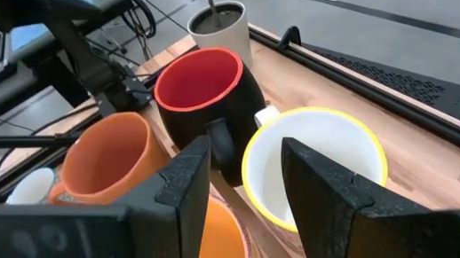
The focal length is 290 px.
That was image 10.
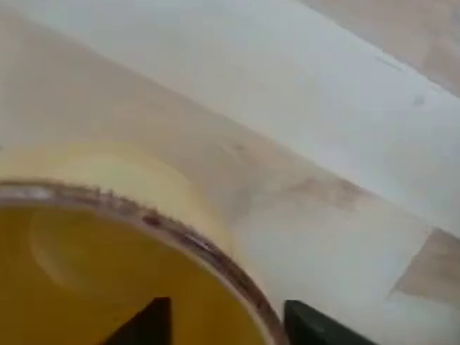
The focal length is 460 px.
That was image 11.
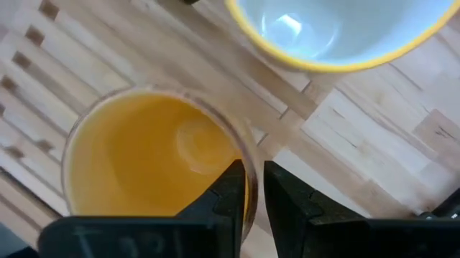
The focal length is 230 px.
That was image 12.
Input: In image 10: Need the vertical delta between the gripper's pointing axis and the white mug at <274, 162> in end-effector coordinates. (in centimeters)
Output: 6 cm down
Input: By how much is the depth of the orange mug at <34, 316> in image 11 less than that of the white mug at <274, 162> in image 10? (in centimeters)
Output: 5 cm
